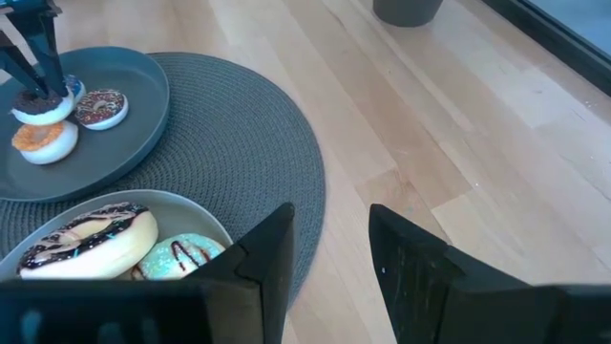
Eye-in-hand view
Question: Starting from the current fingertip position, how should the arm move in the gripper frame to reach the dark brown mini donut at [31, 104]?
A. left: 26 cm, then up: 2 cm, then forward: 19 cm
B. right: 26 cm, then up: 2 cm, then forward: 19 cm
Answer: A. left: 26 cm, then up: 2 cm, then forward: 19 cm

